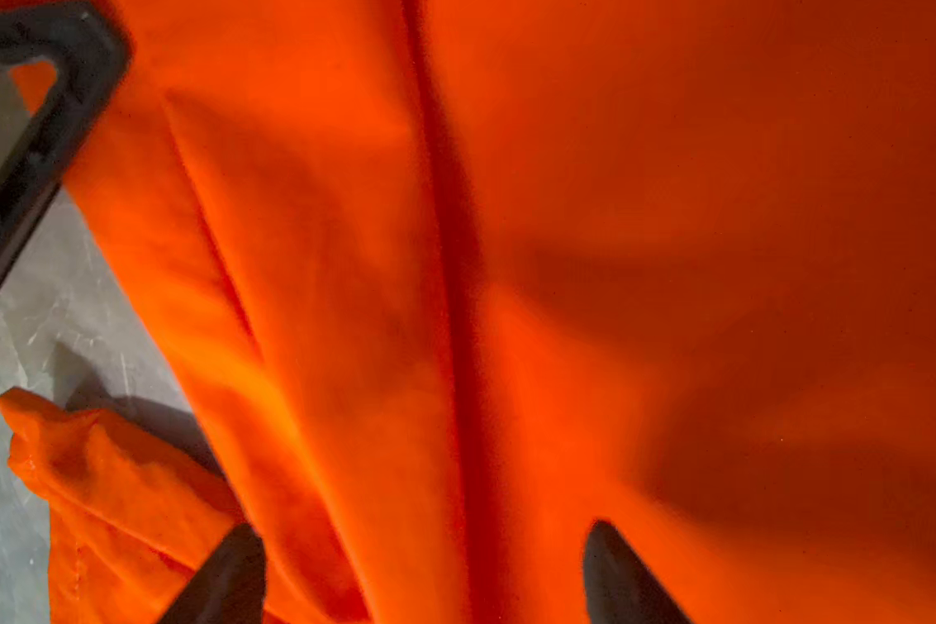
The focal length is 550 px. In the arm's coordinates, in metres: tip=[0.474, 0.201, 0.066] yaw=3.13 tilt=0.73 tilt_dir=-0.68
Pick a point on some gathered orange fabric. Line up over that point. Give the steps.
Gathered orange fabric: at (620, 175)
Going straight down, the gripper lands at: (508, 463)
Gap right in the picture ≈ 0.025 m
Gap up in the picture ≈ 0.060 m
Picture right, in the arm's axes = (cos(yaw), sin(yaw)) = (cos(3.13), sin(3.13)) = (-1.000, 0.012)
Picture up, in the arm's axes = (-sin(yaw), cos(yaw)) = (-0.012, -1.000)
Move = gap right * picture right + gap up * picture up = 0.025 * (-1.000, 0.012) + 0.060 * (-0.012, -1.000) = (-0.026, -0.060) m
New position = tip + move = (0.474, 0.201) + (-0.026, -0.060) = (0.448, 0.141) m
Distance to move = sqrt((-0.026)^2 + (-0.060)^2) = 0.065 m
Lined up to begin with (within 0.02 m)? 0.065 >= 0.02, so no
